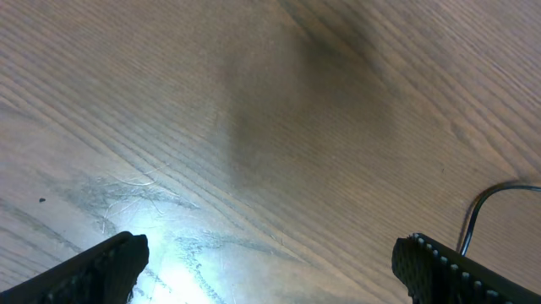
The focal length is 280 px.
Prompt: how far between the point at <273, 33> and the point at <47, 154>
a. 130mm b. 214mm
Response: b.

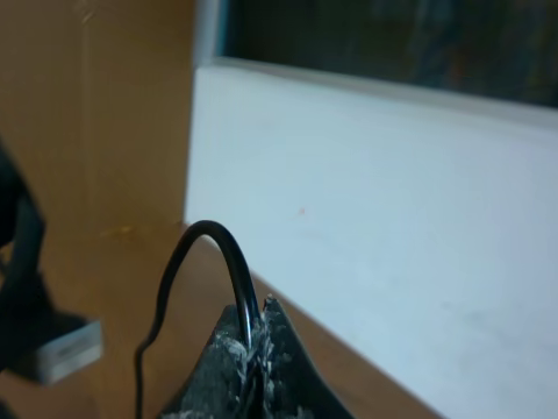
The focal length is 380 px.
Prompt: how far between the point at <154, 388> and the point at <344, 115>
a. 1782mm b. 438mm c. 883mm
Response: b.

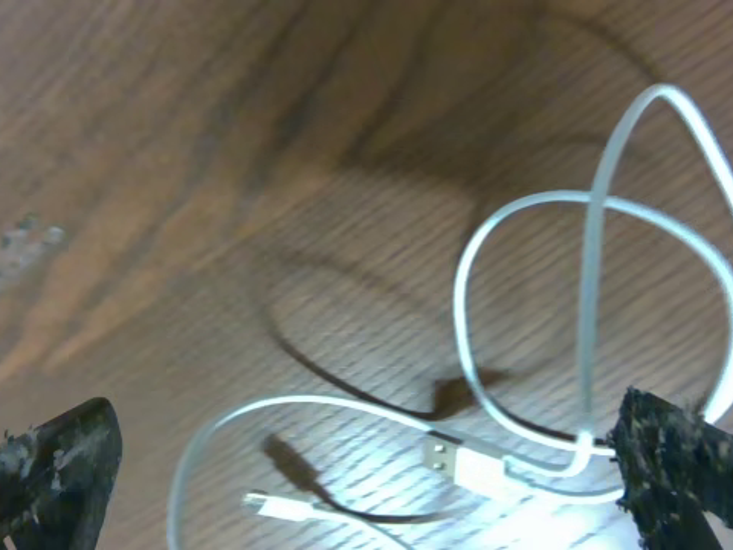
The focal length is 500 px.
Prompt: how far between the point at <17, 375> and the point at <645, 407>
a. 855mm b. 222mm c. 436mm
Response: b.

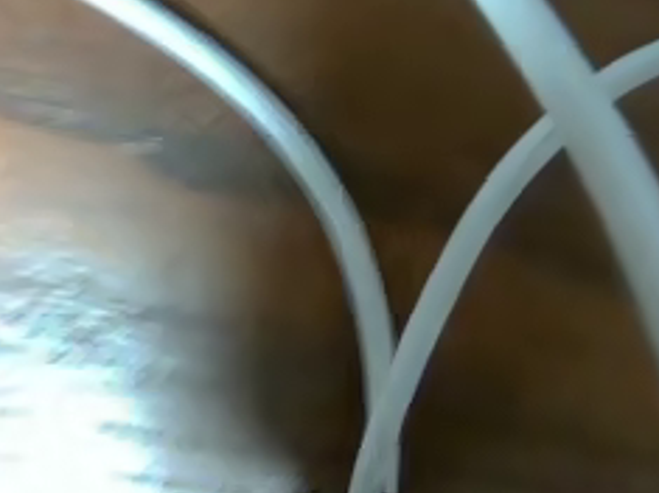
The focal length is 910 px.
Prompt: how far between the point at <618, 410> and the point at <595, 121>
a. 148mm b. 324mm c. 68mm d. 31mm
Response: d.

